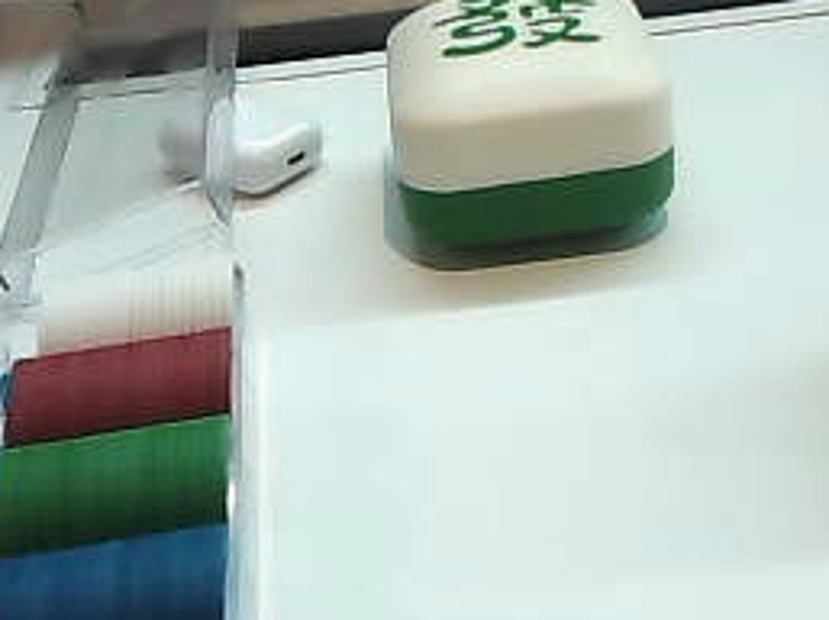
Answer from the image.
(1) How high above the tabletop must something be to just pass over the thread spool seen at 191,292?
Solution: It reaches 3.8 cm.
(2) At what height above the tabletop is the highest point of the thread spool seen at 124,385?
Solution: It reaches 4.0 cm.
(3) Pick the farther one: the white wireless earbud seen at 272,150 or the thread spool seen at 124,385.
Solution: The white wireless earbud.
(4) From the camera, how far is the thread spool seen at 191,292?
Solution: About 39.2 cm from the camera.
